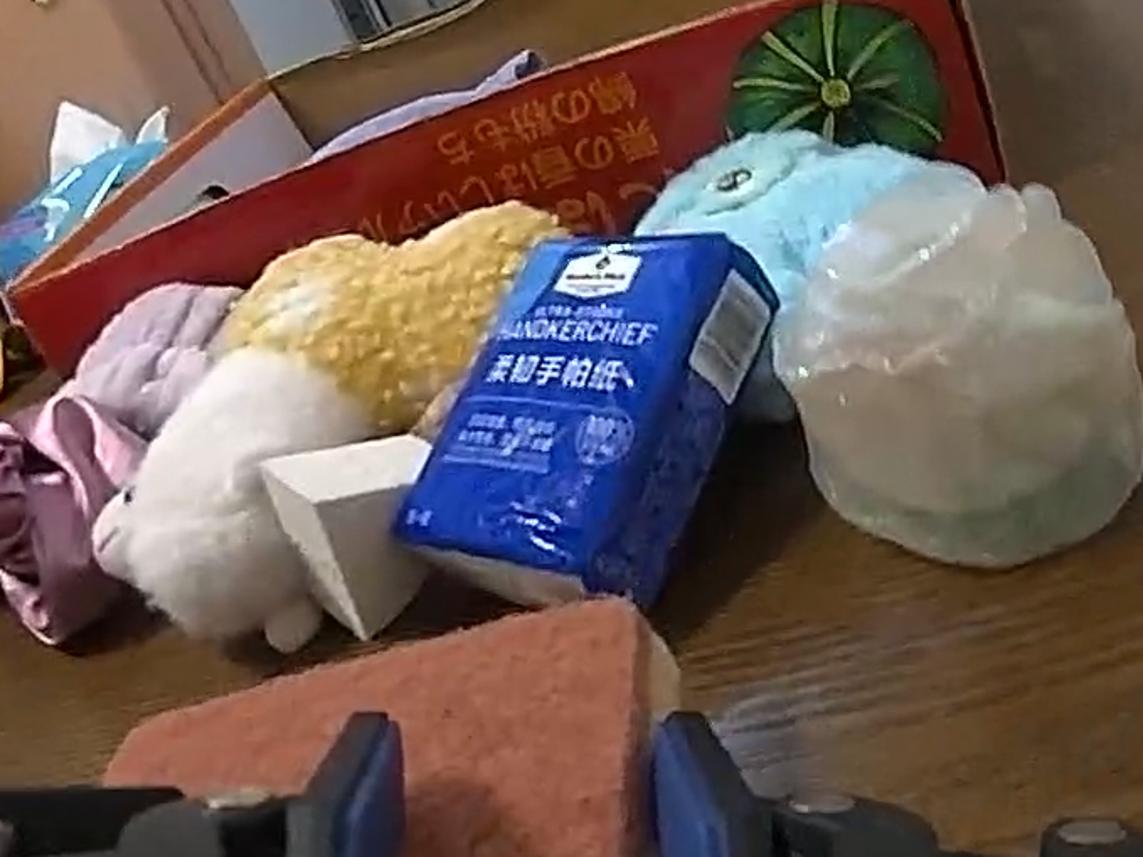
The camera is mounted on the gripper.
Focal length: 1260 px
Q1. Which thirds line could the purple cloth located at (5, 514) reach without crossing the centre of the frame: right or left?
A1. left

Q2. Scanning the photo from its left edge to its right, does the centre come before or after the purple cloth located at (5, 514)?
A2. after

